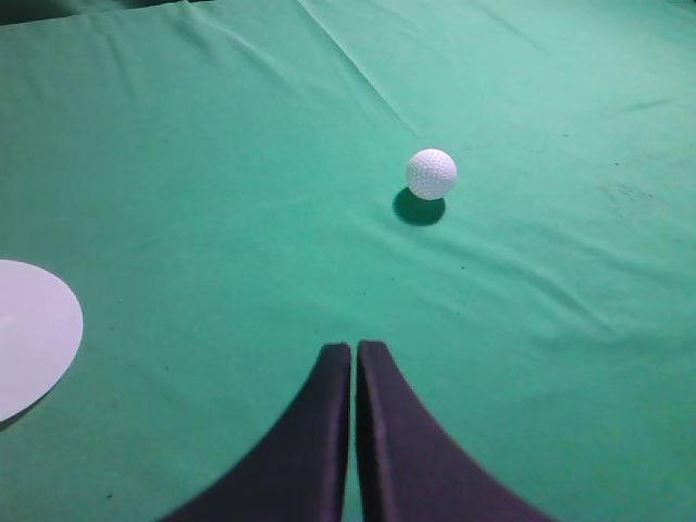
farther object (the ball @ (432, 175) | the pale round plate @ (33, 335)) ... the ball
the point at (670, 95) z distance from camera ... 58.0cm
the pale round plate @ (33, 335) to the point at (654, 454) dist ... 36.6cm
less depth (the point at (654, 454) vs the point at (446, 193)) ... the point at (654, 454)
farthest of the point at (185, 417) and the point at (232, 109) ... the point at (232, 109)
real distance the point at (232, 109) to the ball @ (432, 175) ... 20.7cm
